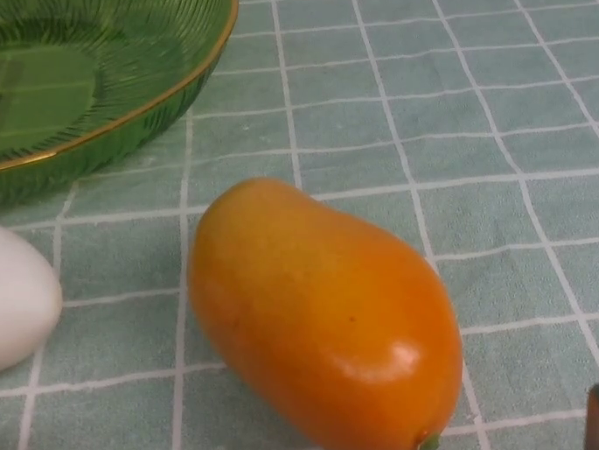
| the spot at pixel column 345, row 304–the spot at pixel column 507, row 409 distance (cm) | 8 |
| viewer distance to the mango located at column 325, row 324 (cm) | 21 |
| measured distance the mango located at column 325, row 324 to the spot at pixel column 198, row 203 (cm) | 15 |
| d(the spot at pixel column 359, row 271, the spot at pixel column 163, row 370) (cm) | 9 |
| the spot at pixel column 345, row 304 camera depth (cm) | 21 |
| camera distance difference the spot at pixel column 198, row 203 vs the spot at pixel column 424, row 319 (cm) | 13 |
